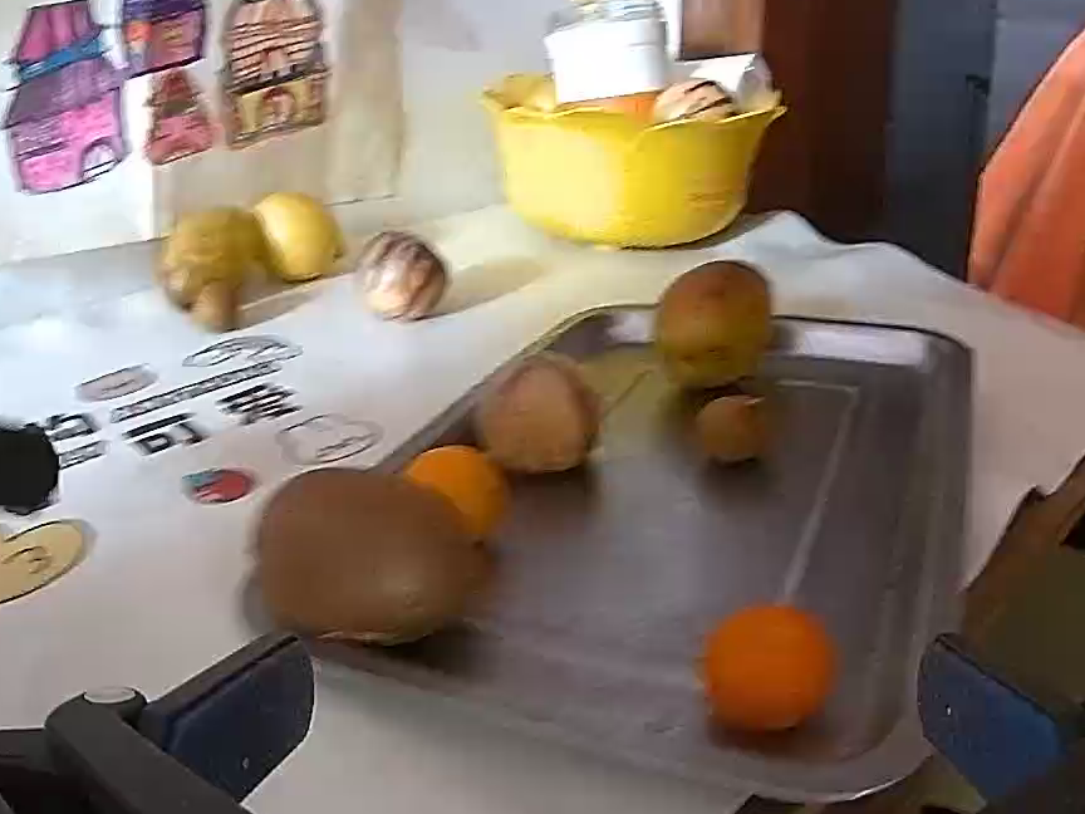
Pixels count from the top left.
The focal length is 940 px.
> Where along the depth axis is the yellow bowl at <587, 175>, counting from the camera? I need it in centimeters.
57.0 centimeters.
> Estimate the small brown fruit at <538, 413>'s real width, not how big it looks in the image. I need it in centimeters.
4.6 centimeters.
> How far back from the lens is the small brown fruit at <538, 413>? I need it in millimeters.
337 millimeters.
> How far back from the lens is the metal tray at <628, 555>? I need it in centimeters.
30.5 centimeters.
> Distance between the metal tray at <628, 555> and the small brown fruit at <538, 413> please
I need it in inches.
2.5 inches.
